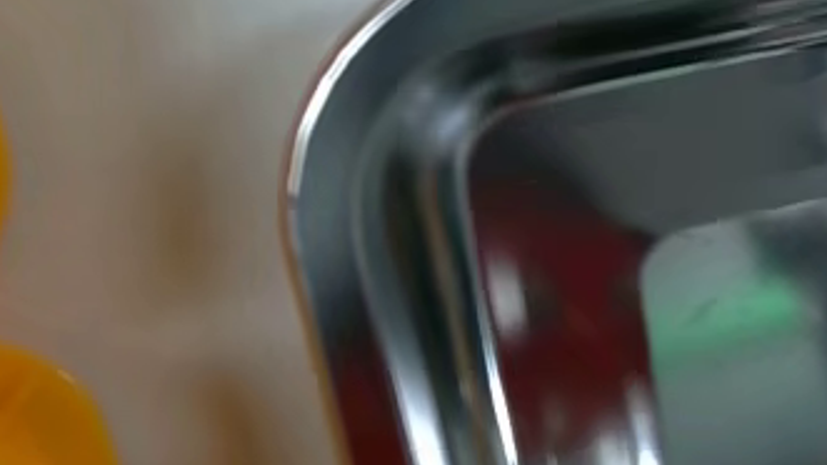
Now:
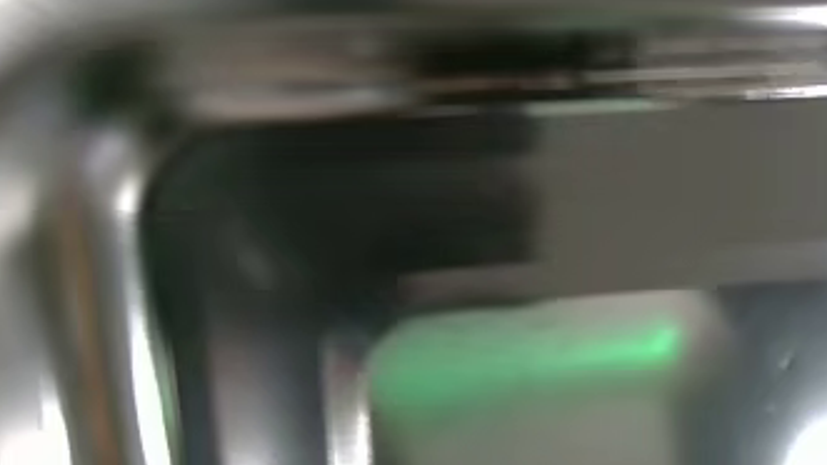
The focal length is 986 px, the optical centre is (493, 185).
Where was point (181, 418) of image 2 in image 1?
[501, 334]
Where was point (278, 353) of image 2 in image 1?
[569, 274]
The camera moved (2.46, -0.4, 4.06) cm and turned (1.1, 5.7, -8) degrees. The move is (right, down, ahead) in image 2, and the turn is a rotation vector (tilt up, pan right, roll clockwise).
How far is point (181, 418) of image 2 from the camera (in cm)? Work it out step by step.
In image 1: (501, 334)
Lens distortion: small
With the camera's turn undone = (501, 334) rotated by (-1.1, -5.7, 8) degrees = (380, 347)
Disparity in x = 380 − 181 = 199 px
Pixels from centre = 380 − 493 = -113 px
Depth = (focal length × move right − pixels from centre × move ahead) ÷ disparity = (986 × 2.46 − (-113) × 4.06) ÷ 199 = (2425.56 − (-458.78)) ÷ 199 = 2884.34 ÷ 199 = 14.5 cm
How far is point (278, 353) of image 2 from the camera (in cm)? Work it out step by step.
In image 1: (569, 274)
Lens distortion: small
With the camera's turn undone = (569, 274) rotated by (-1.1, -5.7, 8) degrees = (457, 296)
Disparity in x = 457 − 278 = 179 px
Pixels from centre = 457 − 493 = -36 px
Depth = (focal length × move right − pixels from centre × move ahead) ÷ disparity = (986 × 2.46 − (-36) × 4.06) ÷ 179 = (2425.56 − (-146.16)) ÷ 179 = 2571.72 ÷ 179 = 14.4 cm
